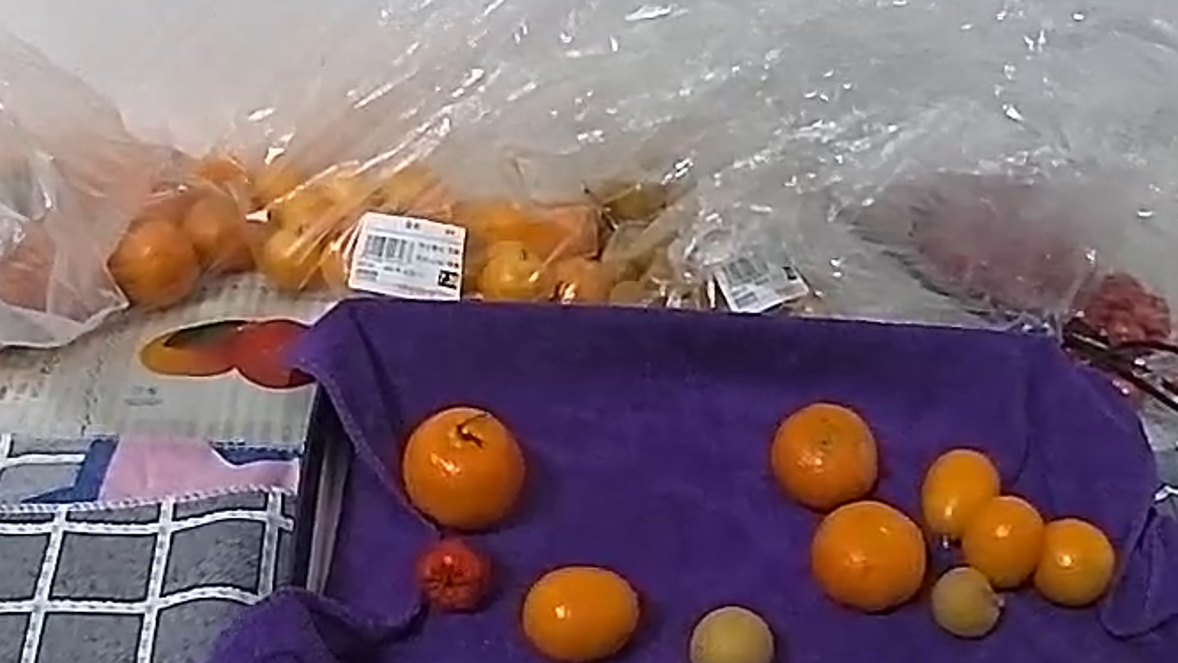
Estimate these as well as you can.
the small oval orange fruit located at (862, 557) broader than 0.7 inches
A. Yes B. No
A. Yes
